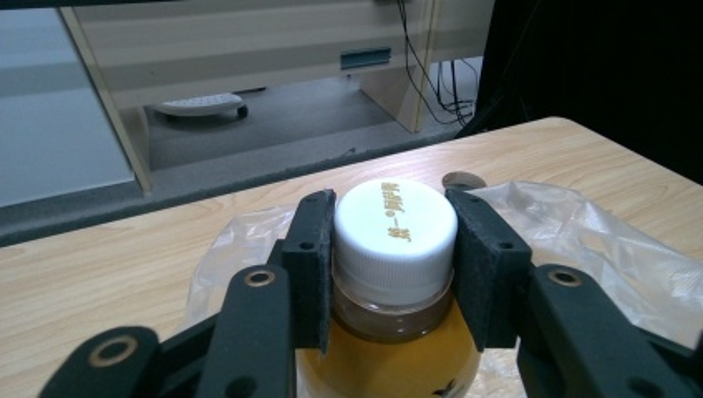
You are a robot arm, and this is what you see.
0.04 metres — is the bottle at (390, 355) closer than that to the camera? (Y/N) N
Depth reading at point (90, 166)? No need to be exact. Answer in a sentence. The depth of point (90, 166) is 1.2 metres.
Range to point (592, 113)? No need to be exact. Answer in a sentence. From the viewpoint of this photo, point (592, 113) is 1.3 metres away.
Depth to point (491, 38), please. No need to be exact. Answer in a sentence. Measured from the camera, point (491, 38) is 1.2 metres away.
What distance separates point (592, 113) from the bottle at (390, 355)? No need to be exact. Answer in a sentence. Between point (592, 113) and the bottle at (390, 355), the distance is 1.5 metres.
What distance is point (526, 83) from the camera at? No need to be exact. Answer in a sentence. Point (526, 83) has a depth from the camera of 1.3 metres.
